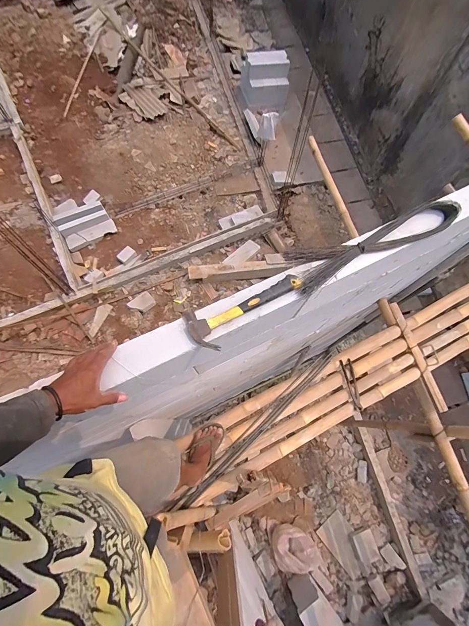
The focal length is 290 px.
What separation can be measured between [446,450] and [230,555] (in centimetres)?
157.9

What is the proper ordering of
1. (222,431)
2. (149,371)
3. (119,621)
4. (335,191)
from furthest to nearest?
1. (335,191)
2. (222,431)
3. (149,371)
4. (119,621)

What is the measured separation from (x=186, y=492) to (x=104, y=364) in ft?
3.029

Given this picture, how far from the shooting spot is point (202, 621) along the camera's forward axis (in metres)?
0.830

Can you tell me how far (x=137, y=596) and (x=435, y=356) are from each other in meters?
1.577

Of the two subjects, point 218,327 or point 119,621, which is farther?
point 218,327

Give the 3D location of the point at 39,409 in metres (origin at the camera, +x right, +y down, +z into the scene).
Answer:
(-0.292, 0.145, 0.439)

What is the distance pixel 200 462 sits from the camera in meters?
1.181

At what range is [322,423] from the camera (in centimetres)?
132.8

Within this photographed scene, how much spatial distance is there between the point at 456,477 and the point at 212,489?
1.098m

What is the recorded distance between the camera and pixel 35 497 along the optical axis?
0.819ft

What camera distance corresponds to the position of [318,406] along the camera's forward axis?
1.352m

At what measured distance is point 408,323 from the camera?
1443mm

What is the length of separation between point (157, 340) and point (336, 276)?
416mm

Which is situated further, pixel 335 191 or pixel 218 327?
pixel 335 191

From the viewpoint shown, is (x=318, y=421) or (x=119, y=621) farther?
(x=318, y=421)

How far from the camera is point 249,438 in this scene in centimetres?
127.3

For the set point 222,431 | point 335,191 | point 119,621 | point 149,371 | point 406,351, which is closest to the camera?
point 119,621

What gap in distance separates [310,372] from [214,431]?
506 mm

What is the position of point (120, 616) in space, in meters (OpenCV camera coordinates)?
(-0.102, 0.269, 0.261)

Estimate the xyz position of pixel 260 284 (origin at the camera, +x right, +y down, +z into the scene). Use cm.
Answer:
(5.6, -6.2, 65.0)

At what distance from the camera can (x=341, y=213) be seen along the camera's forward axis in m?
1.724

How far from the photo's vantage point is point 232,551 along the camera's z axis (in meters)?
2.067
